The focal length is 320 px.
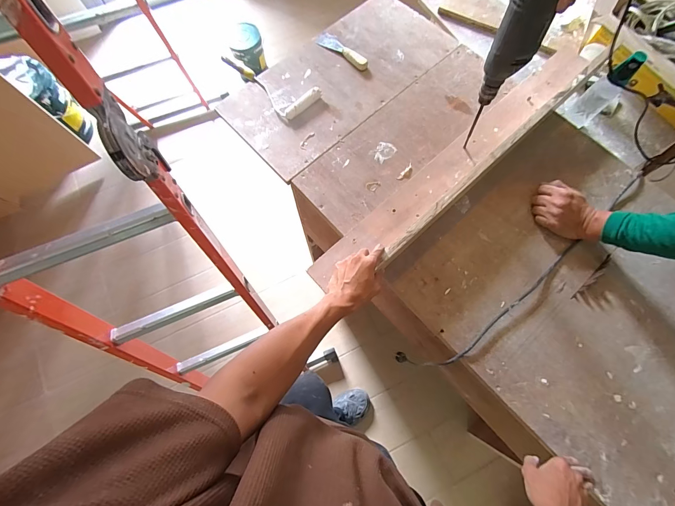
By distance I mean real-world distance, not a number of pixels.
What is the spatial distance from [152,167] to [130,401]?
31.0cm

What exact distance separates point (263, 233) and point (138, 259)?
0.729 m

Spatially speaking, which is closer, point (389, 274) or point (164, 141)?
point (389, 274)

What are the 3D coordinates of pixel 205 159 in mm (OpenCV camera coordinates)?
(-718, -510, 1743)

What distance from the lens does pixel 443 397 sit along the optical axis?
124.9 cm

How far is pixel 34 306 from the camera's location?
0.532m

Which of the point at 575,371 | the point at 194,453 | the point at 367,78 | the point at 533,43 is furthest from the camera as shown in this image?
the point at 367,78

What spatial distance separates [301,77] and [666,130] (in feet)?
3.533

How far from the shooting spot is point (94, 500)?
0.554ft

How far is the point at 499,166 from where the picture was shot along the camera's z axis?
2.419 ft

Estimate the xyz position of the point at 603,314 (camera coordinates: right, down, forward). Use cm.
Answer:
(53.2, 12.2, 64.0)

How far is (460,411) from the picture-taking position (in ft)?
4.051

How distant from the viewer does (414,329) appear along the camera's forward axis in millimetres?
750

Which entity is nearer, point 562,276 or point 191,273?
point 562,276

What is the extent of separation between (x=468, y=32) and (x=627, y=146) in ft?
1.921

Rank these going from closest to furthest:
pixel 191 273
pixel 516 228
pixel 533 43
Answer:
pixel 533 43, pixel 516 228, pixel 191 273

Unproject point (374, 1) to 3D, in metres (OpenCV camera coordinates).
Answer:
(0.105, -0.705, 0.900)

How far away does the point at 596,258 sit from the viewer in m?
0.671

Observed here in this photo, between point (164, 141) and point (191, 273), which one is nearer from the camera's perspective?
point (191, 273)

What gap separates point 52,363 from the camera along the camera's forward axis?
125.9 centimetres

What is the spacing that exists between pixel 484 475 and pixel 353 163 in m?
1.206

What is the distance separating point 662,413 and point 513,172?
1.763ft

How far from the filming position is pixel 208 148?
1713mm
